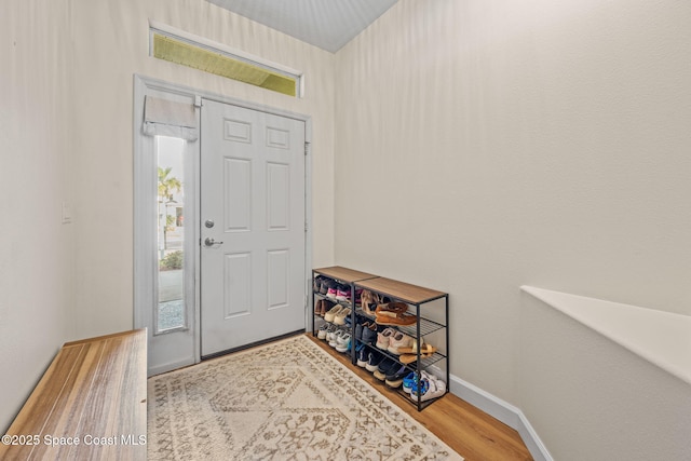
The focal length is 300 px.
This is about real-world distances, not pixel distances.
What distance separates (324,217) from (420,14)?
6.04 feet

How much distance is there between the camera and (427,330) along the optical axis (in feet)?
6.88

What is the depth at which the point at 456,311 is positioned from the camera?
6.35 feet

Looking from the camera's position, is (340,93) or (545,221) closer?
(545,221)

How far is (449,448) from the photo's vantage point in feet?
4.82

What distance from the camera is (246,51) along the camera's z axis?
2.54 m

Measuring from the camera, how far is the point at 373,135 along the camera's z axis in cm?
257

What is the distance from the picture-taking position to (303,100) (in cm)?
287

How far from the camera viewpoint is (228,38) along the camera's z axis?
2.45 meters

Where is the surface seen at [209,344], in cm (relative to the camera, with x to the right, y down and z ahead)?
(-109, 92, 240)

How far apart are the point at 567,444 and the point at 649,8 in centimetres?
176

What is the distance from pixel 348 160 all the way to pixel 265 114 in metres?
0.85

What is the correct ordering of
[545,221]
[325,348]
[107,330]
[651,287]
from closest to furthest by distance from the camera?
[651,287]
[545,221]
[107,330]
[325,348]

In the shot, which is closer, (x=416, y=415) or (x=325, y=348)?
(x=416, y=415)

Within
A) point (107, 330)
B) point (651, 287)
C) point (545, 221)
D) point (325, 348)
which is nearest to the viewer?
point (651, 287)

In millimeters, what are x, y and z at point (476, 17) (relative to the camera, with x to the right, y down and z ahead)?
(797, -1292, 1806)

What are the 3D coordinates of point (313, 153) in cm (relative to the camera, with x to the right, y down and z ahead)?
(-32, -76, 294)

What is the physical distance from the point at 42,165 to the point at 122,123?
89 centimetres

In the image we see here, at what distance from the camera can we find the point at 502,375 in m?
1.70

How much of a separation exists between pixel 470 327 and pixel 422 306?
0.37 metres

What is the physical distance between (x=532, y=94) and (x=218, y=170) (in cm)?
220

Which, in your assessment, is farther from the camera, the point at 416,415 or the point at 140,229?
the point at 140,229

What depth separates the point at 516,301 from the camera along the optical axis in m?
1.62
